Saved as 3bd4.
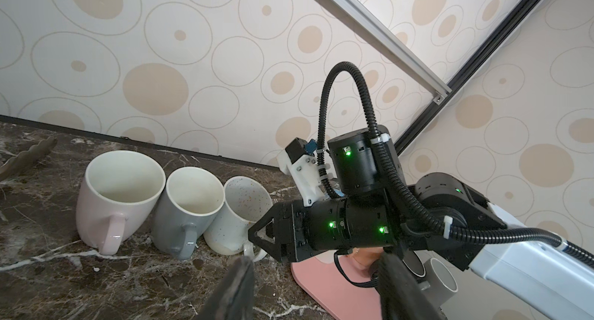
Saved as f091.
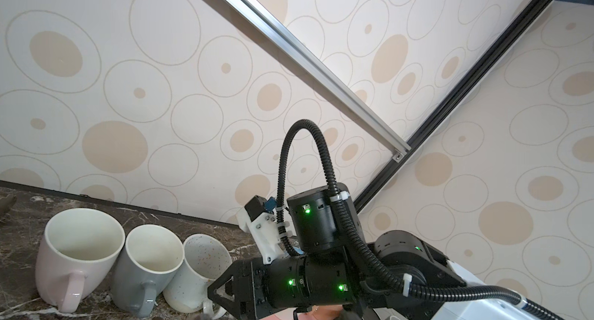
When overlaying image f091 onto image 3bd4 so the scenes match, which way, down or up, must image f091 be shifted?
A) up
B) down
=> A) up
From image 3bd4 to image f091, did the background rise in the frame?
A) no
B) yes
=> A) no
